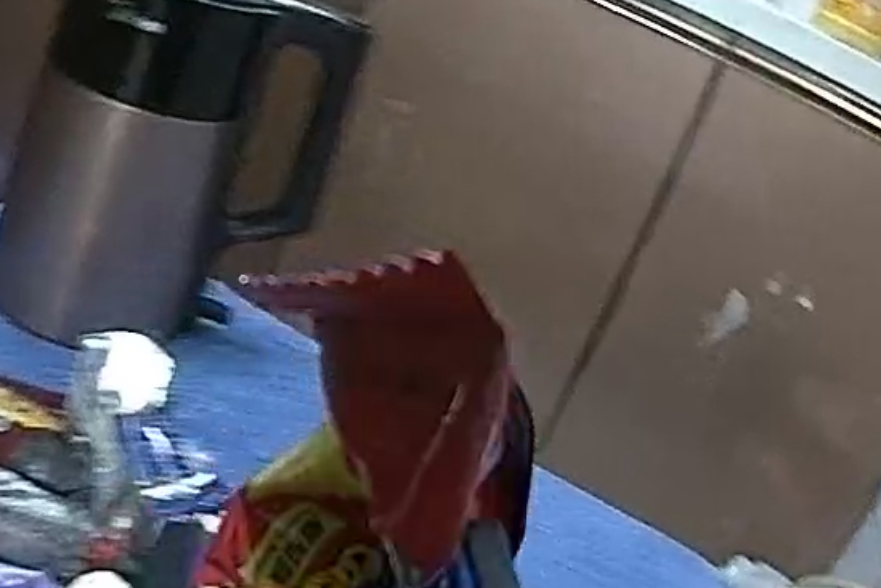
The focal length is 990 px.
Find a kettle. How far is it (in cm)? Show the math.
Position in the image: (119, 219)
Edge pixels: (24, 122), (320, 187)
Size in the image = sqrt((320 - 24)**2 + (187 - 122)**2) = 303 px
True size ~ 19.1 cm
Depth = focal length * true size / size in the image = 990 * 19.1 / 303 = 62.4 cm
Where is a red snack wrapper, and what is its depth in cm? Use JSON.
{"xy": [332, 553], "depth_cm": 11.9}
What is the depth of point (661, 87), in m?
1.154
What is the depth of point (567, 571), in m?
0.571
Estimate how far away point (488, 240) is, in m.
1.300
